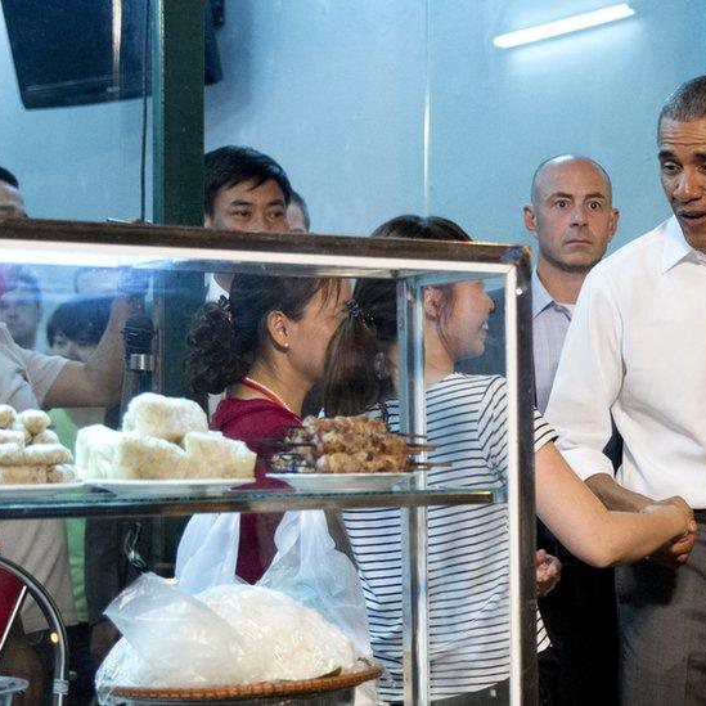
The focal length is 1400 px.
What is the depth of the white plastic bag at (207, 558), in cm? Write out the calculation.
Edge pixels: (201, 513), (201, 592)
Actual span ≈ 13.2 cm
Span in the image = 592 - 513 = 79 px
Distance from the camera = focal length * actual span / span in the image = 1400 * 13.2 / 79 = 233.9 cm
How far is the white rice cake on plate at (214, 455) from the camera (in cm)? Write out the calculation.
Edge pixels: (184, 453), (256, 456)
Actual span ≈ 10.5 cm
Span in the image = sqrt((256 - 184)^2 + (456 - 453)^2) = 72 px
Distance from the camera = focal length * actual span / span in the image = 1400 * 10.5 / 72 = 204.2 cm
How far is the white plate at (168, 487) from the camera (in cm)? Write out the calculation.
Edge pixels: (85, 485), (253, 483)
Actual span ≈ 23.3 cm
Span in the image = sqrt((253 - 85)^2 + (485 - 483)^2) = 168 px
Distance from the camera = focal length * actual span / span in the image = 1400 * 23.3 / 168 = 194.2 cm
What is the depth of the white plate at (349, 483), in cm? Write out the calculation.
Edge pixels: (269, 477), (413, 475)
Actual span ≈ 21.5 cm
Span in the image = sqrt((413 - 269)^2 + (477 - 475)^2) = 144 px
Distance from the camera = focal length * actual span / span in the image = 1400 * 21.5 / 144 = 209.0 cm
